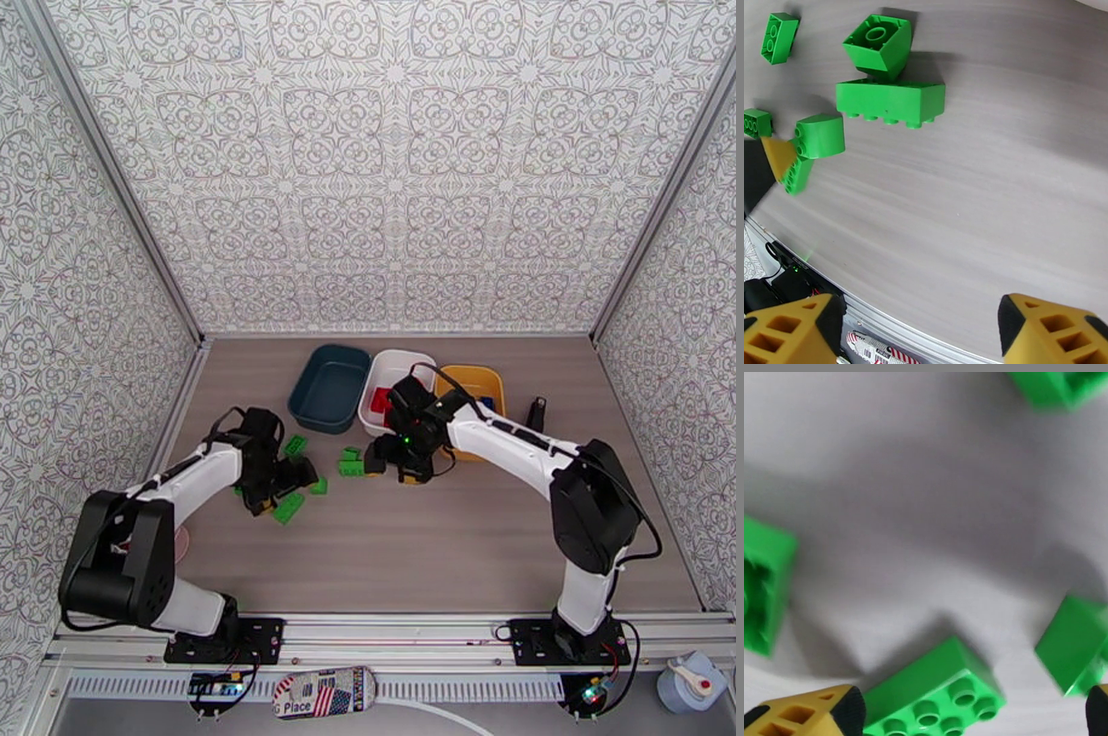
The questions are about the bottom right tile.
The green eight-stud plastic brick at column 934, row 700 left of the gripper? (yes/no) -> Yes.
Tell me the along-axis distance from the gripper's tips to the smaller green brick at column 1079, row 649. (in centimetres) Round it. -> 2cm.
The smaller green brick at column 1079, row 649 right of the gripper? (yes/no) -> Yes.
